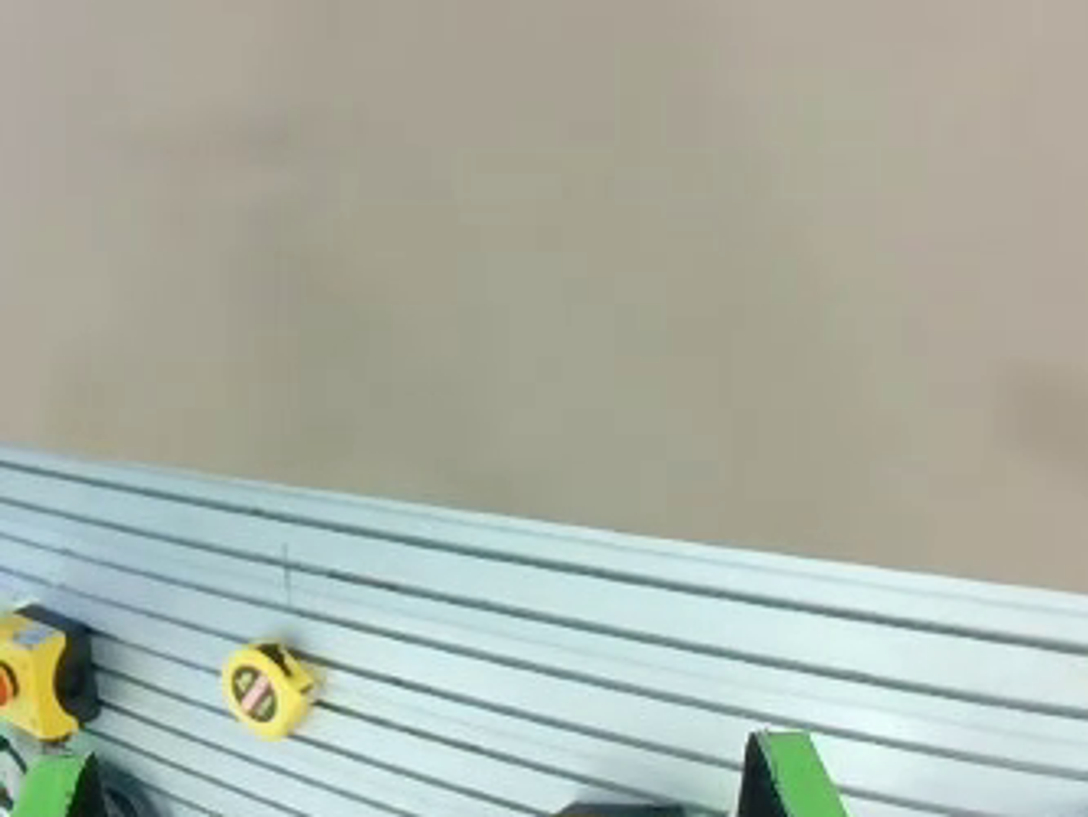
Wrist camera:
Operator: From where this photo was taken, how far away is the yellow tape measure near (269,687)?
Robot: 28.6 inches
Operator: 1 inch: is the yellow tape measure near (269,687) wider than that?
Robot: yes
